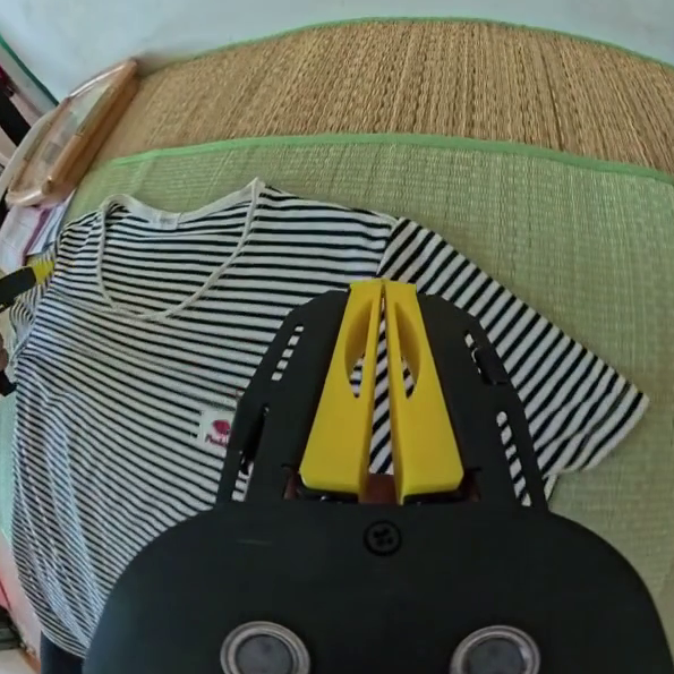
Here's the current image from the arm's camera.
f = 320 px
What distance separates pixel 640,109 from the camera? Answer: About 0.208 metres
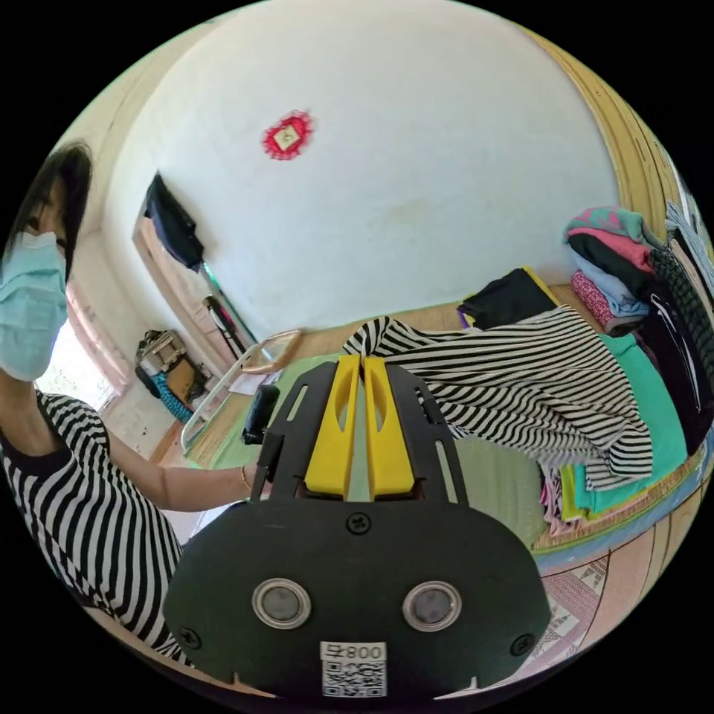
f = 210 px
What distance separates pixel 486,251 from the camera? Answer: About 0.832 metres
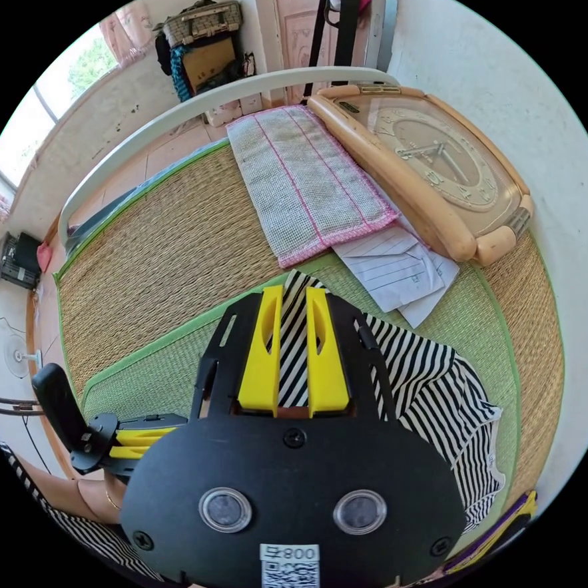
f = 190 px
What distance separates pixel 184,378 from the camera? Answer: About 0.203 metres
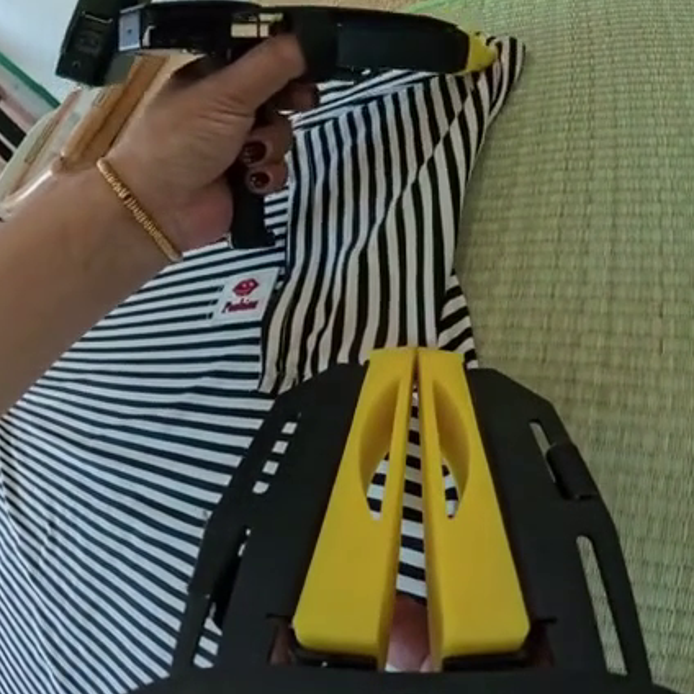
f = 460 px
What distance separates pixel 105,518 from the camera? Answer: About 0.313 metres
